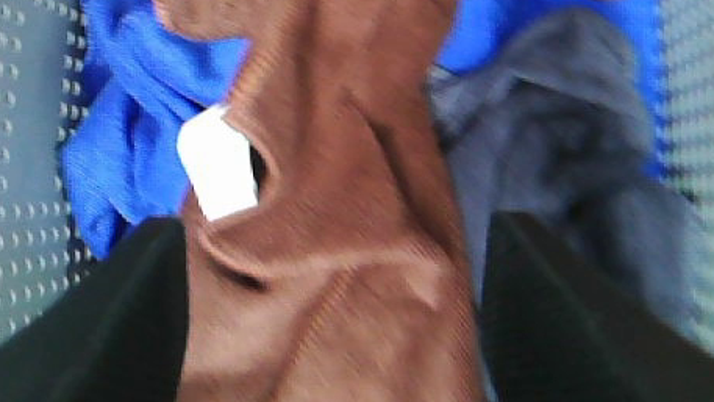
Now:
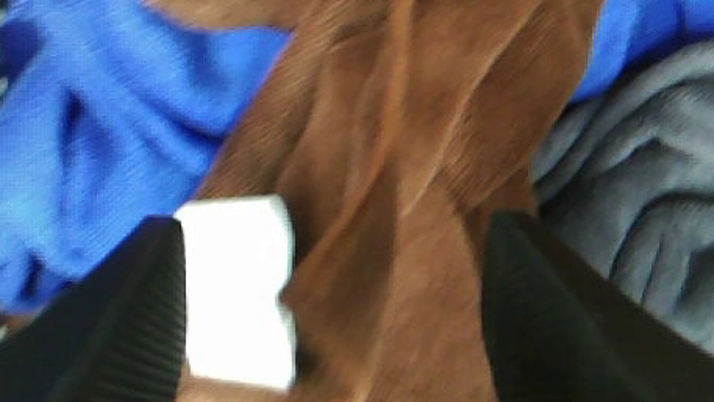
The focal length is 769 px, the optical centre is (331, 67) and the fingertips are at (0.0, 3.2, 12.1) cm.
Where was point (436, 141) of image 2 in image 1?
[341, 76]
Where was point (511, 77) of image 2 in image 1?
[393, 37]
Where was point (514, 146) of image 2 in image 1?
[403, 79]
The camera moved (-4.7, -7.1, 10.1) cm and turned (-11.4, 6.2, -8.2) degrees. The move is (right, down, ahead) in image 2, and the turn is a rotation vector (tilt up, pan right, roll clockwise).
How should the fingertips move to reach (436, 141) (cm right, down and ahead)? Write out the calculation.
In image 1: (341, 76)
Lens distortion: small
Corrected for the turn = (341, 76) rotated by (11.4, -6.2, 8.2) degrees = (267, -83)
Shift in y = -83 - 141 = -224 px
Pixels from centre = -83 - 67 = -150 px
Depth = (focal length * move down - pixels from centre * move ahead) / shift = (769 * (-7.1) - (-150) * 10.1) / (-224) = (-5459.9 - (-1515)) / (-224) = -3944.9 / (-224) = 17.6 cm
Right of the camera = (x - centre x) * depth / focal length = (436 - 331) * 17.6 / 769 = 2.4 cm
Down from the camera = (y - centre y) * depth / focal length = (141 - 67) * 17.6 / 769 = 1.7 cm
From the fingertips = (right, down, depth) - fingertips = (2.4, 1.7, 17.6) - (0.0, 3.2, 12.1) = (2.4, -1.5, 5.5) cm
Would closing now pinch that exact spot? no
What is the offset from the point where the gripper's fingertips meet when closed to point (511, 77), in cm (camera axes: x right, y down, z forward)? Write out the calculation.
In image 1: (393, 37)
Lens distortion: small
Corrected for the turn = (393, 37) rotated by (11.4, -6.2, 8.2) degrees = (325, -115)
Shift in y = -115 - 77 = -192 px
Pixels from centre = -115 - 67 = -182 px
Depth = (focal length * move down - pixels from centre * move ahead) / shift = (769 * (-7.1) - (-182) * 10.1) / (-192) = (-5459.9 - (-1838.2)) / (-192) = -3621.7 / (-192) = 18.9 cm
Right of the camera = (x - centre x) * depth / focal length = (511 - 331) * 18.9 / 769 = 4.4 cm
Down from the camera = (y - centre y) * depth / focal length = (77 - 67) * 18.9 / 769 = 0.2 cm
From the fingertips = (right, down, depth) - fingertips = (4.4, 0.2, 18.9) - (0.0, 3.2, 12.1) = (4.4, -3.0, 6.8) cm
Would closing now pinch that exact spot? no
